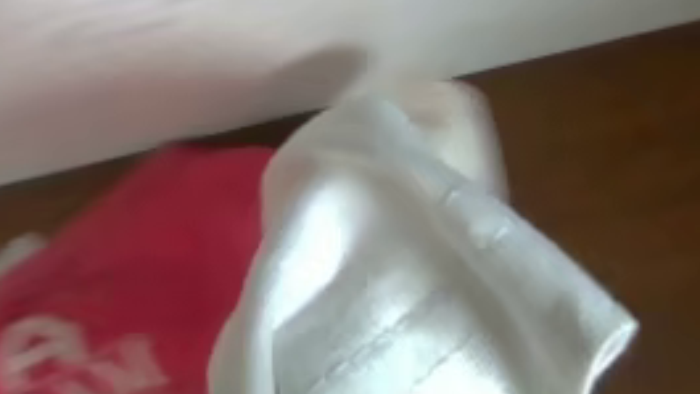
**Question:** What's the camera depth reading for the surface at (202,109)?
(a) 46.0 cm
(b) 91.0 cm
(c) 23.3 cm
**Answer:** a

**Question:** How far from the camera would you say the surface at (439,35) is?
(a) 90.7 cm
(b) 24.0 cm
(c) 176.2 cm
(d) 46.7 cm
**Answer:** d

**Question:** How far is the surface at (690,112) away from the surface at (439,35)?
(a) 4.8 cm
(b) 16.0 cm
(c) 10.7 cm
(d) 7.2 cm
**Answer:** b

